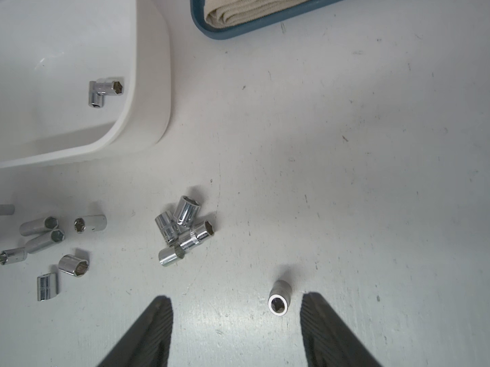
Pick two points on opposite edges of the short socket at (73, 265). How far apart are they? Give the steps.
Physical span ≈ 3.0 cm
Opposite edges: (60, 260), (87, 270)
Apparent span = √((87 − 60)² + (270 − 260)²) = 29 px
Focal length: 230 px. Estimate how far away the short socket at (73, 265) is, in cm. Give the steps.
Distance from the camera = focal length × physical span ÷ apparent span = 230 × 3.0 ÷ 29 = 23.8 cm
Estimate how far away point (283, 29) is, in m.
0.193
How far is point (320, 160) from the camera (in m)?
0.174
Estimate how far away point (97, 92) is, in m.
0.251
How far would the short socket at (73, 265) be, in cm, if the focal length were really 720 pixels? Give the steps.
Distance from the camera = focal length × physical span ÷ apparent span = 720 × 3.0 ÷ 29 = 74.5 cm
